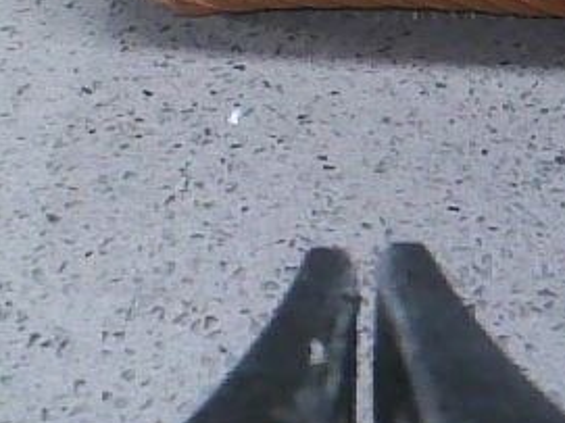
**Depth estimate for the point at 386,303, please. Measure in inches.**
Approximately 3.9 inches.

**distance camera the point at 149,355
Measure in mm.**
The point at 149,355 sits about 172 millimeters away.

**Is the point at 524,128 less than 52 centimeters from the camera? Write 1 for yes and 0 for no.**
1

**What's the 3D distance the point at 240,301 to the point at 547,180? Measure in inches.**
approx 2.6 inches

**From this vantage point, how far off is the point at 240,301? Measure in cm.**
The point at 240,301 sits about 17.9 centimeters away.

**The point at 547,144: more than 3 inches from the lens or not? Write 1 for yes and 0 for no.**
1

